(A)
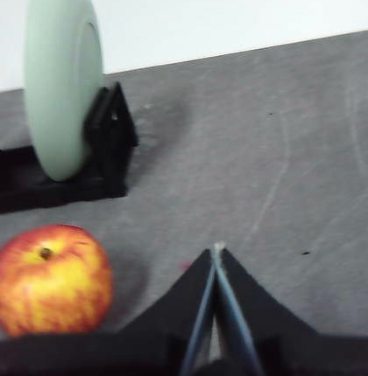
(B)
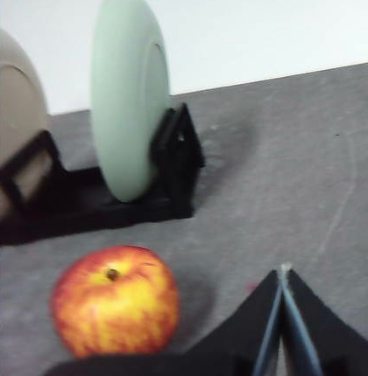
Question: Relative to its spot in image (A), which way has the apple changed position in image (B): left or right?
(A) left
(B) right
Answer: B

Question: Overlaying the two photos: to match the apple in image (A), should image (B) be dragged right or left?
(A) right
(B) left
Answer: B

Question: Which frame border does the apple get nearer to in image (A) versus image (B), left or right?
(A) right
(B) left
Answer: B

